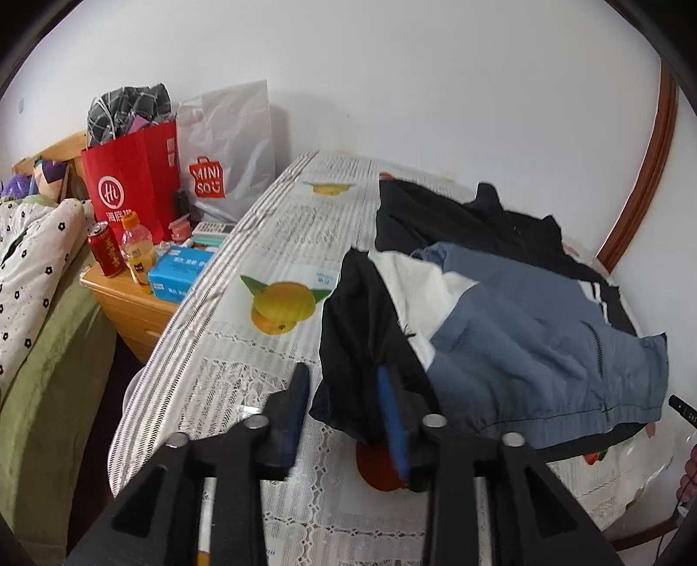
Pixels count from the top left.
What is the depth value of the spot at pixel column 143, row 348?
~57.1 centimetres
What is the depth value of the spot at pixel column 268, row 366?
~18.8 centimetres
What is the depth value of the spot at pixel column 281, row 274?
~25.5 centimetres
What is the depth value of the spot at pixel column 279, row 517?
~12.0 centimetres
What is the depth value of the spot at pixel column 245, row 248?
~27.3 centimetres
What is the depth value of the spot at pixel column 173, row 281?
~37.3 centimetres
